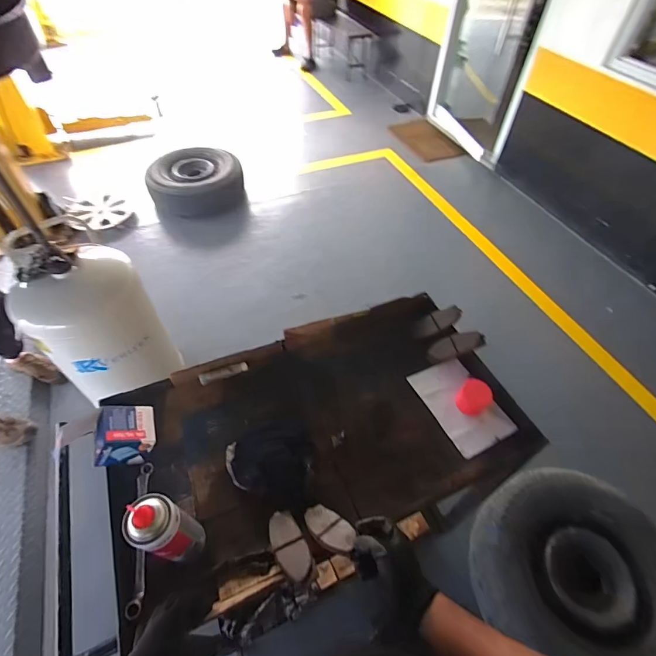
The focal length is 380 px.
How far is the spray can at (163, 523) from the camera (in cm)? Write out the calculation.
Endpoints: (121, 531), (204, 531)
Physical size ≈ 12.5 cm
Size in pixels = 204 − 121 = 83 px
Distance = focal length × physical size / size in pixels = 380 × 12.5 / 83 = 57.2 cm
